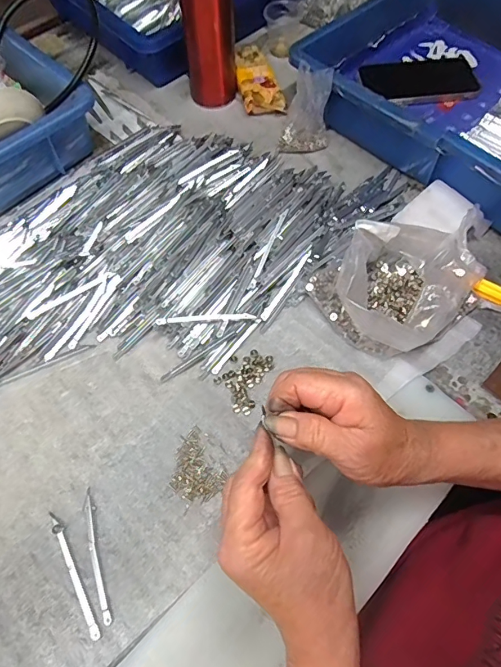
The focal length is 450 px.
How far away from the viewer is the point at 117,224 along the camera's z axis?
0.435 m

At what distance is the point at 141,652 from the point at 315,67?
1.815 feet

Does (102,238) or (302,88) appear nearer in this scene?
(102,238)

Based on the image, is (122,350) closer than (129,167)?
Yes

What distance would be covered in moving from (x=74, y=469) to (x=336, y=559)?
0.232 metres

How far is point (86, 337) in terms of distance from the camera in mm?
423

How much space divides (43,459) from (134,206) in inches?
9.72

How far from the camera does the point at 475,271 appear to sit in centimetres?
39.3

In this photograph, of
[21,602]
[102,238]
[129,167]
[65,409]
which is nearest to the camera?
[21,602]

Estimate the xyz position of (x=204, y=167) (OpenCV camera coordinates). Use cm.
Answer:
(-4.9, -17.7, 48.1)

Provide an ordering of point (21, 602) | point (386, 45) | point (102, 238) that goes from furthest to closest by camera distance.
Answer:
point (386, 45), point (102, 238), point (21, 602)

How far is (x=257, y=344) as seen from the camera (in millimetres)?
419

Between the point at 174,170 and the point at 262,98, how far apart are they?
16.2 cm

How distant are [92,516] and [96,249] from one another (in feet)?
0.790

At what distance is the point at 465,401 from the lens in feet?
1.274

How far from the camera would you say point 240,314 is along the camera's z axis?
415mm

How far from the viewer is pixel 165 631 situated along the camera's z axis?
1.013 ft

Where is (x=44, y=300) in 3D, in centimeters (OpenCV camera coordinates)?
(-18.7, -3.0, 40.9)

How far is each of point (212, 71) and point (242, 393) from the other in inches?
15.53

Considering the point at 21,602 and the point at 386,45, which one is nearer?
the point at 21,602

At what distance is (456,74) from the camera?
580 mm

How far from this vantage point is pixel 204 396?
1.296 feet

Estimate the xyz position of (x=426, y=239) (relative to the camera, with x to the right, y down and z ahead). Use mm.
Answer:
(161, -86, 412)
